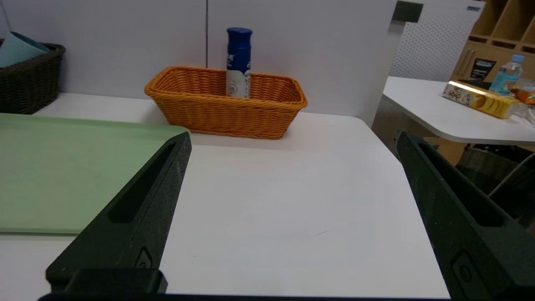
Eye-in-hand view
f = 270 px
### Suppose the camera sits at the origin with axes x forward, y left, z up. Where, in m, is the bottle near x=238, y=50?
[0.521, 0.059, 0.195]

